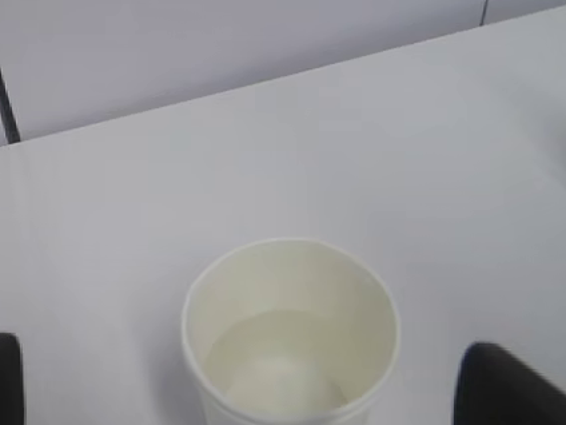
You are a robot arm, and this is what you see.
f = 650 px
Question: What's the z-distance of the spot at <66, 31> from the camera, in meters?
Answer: 0.388

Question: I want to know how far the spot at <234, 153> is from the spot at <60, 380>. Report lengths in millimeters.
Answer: 179

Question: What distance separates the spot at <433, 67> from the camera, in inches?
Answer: 19.3

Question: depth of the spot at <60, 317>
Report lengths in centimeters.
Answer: 31.3

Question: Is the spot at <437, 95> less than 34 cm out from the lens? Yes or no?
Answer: no

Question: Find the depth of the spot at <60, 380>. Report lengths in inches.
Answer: 11.3

